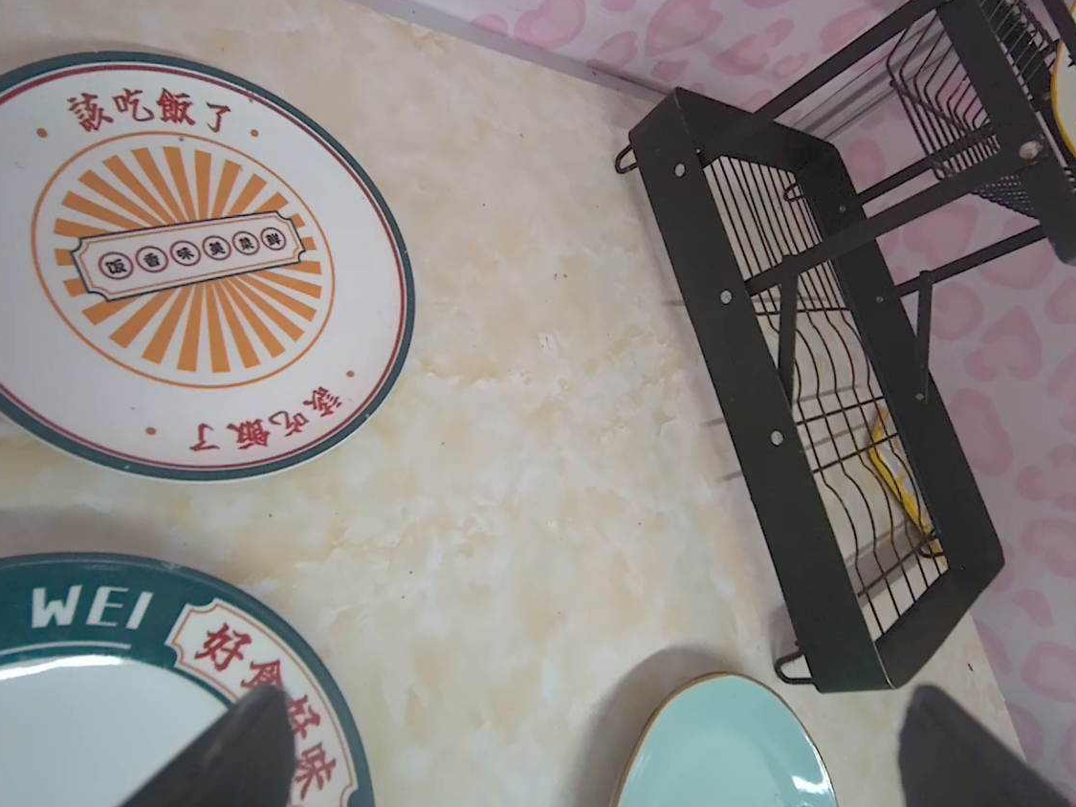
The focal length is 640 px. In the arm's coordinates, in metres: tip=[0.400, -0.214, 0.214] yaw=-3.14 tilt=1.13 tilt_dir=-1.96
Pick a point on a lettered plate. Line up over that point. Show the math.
Lettered plate: pixel (158, 263)
Spot straight below the gripper: (218, 748)
Error right in the image ≈ -0.068 m
Error up in the image ≈ 0.163 m
Image right, in the arm's axes = (cos(yaw), sin(yaw)) = (cos(-3.14), sin(-3.14)) = (-1.000, -0.002)
Image up, in the arm's axes = (-sin(yaw), cos(yaw)) = (0.002, -1.000)
Move = error right · image right + error up · image up = -0.068 · (-1.000, -0.002) + 0.163 · (0.002, -1.000) = (0.068, -0.163) m
Target = tip + move = (0.400, -0.214) + (0.068, -0.163) = (0.468, -0.377) m
Length of the move = √(0.068² + (-0.163)²) = 0.177 m
Already lined up (within 0.02 m)? 0.177 ≥ 0.02, so no
